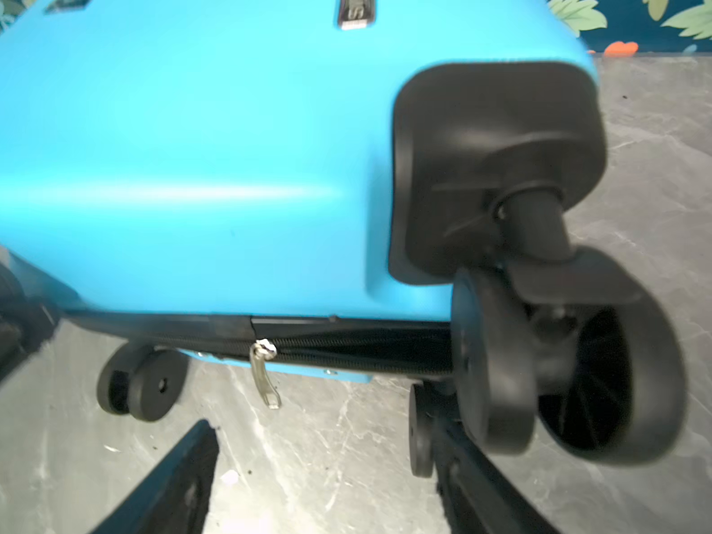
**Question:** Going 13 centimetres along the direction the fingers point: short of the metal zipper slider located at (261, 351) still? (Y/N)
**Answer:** N

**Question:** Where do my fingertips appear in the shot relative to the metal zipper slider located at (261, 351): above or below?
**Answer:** The fingertips appear below the metal zipper slider located at (261, 351) in the shot.

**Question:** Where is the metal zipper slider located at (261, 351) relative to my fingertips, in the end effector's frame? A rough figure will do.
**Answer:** You'd move 3 centimetres to the left, 2 centimetres down and 6 centimetres forward.

